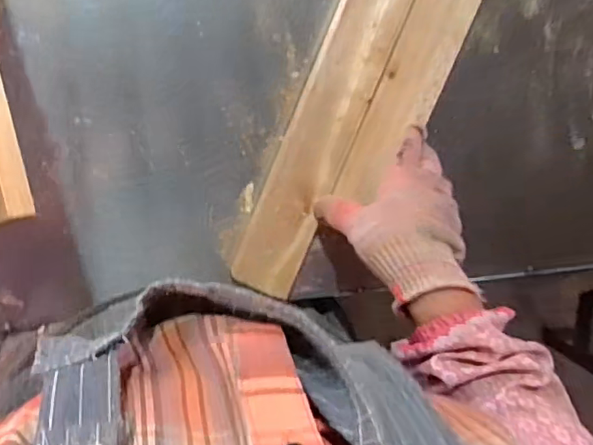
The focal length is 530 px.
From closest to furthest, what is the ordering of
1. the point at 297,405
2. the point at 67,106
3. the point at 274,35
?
the point at 297,405
the point at 67,106
the point at 274,35

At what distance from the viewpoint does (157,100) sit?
1.548 feet

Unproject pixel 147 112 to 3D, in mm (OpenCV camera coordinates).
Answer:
(-139, -103, 471)

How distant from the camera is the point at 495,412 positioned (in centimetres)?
39.5

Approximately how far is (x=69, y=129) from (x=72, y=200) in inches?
2.63

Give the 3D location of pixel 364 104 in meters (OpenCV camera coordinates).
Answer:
(0.060, -0.113, 0.519)

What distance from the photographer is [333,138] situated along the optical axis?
1.694ft

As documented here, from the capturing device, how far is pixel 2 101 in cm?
29.1

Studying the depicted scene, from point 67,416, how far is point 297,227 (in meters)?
0.347

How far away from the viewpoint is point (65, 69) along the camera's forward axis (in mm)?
441

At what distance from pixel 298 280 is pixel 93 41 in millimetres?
306

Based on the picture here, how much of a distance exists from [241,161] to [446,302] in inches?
8.46

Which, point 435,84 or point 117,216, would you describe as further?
point 435,84

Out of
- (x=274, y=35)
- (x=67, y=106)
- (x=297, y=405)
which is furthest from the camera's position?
(x=274, y=35)

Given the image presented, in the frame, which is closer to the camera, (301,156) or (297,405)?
(297,405)

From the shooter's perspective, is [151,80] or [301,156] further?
[301,156]

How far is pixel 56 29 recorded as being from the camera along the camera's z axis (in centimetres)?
43.1

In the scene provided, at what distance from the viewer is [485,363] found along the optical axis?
40.8 cm

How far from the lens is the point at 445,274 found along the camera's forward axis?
1.447 ft

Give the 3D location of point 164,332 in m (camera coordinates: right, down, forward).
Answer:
(-0.067, 0.054, 0.263)

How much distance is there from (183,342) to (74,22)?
0.327m

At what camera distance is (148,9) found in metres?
0.453

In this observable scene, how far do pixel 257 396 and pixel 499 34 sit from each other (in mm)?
481
